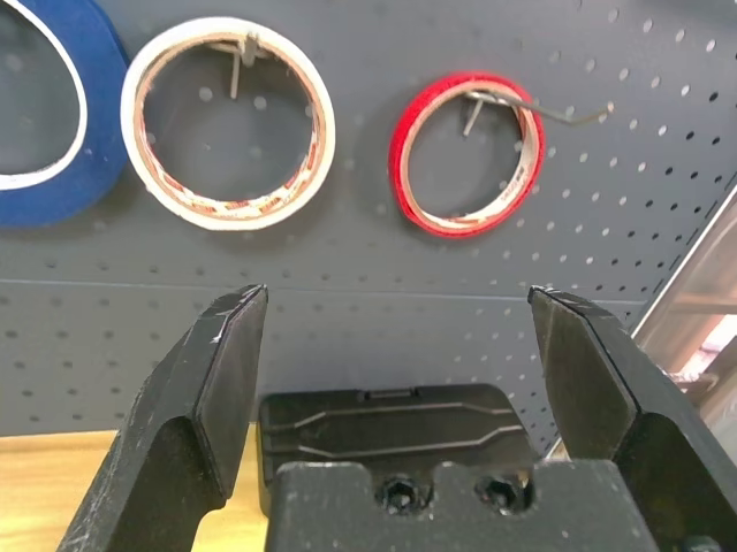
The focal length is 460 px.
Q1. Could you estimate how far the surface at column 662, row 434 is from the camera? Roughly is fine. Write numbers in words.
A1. eight centimetres

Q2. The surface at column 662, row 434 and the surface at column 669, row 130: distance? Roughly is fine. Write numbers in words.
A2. twenty-eight centimetres

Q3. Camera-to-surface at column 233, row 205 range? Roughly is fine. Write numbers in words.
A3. twenty-two centimetres

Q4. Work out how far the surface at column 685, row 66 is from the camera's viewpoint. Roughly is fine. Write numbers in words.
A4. twenty-seven centimetres

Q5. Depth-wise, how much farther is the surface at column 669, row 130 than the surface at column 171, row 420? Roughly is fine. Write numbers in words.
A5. twenty-two centimetres

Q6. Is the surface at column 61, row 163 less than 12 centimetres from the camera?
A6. nope

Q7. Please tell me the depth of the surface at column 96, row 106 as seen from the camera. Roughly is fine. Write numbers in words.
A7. nineteen centimetres

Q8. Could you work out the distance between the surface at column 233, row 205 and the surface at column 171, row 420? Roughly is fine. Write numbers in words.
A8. sixteen centimetres

